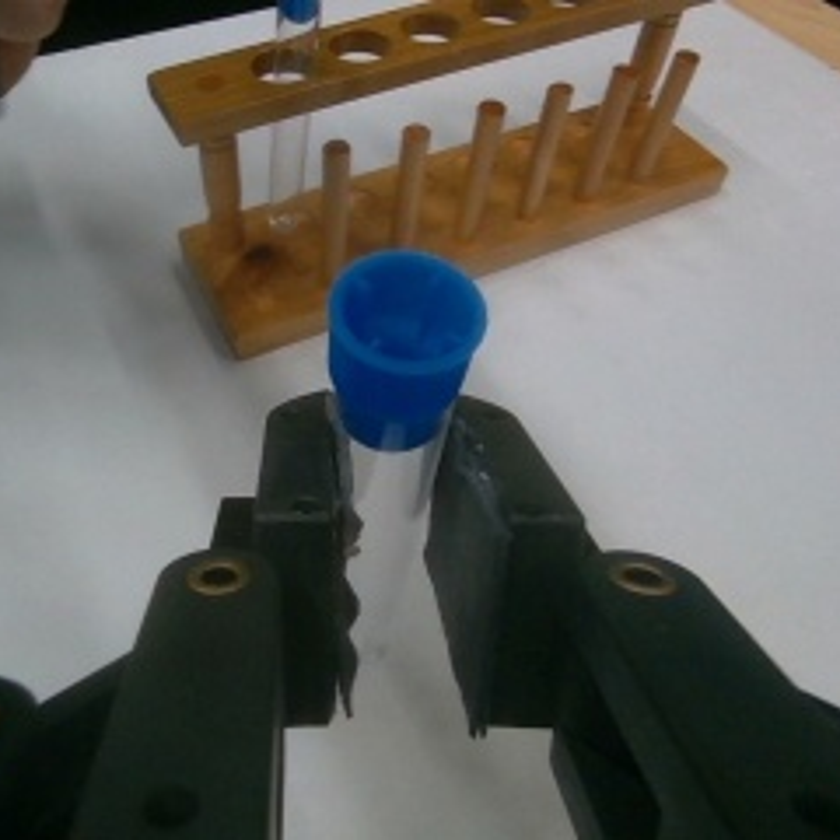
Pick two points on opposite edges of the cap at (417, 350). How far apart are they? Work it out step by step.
Real span ~ 1.2 cm
Edge pixels: (330, 350), (474, 350)
Span in the image = 474 - 330 = 144 px
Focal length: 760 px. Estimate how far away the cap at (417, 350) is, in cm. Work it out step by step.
Distance = focal length * real span / span in the image = 760 * 1.2 / 144 = 6.3 cm
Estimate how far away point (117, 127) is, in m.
0.39
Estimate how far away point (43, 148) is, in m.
0.38
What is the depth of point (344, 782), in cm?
20.4
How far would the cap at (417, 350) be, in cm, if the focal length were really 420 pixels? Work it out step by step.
Distance = focal length * real span / span in the image = 420 * 1.2 / 144 = 3.5 cm
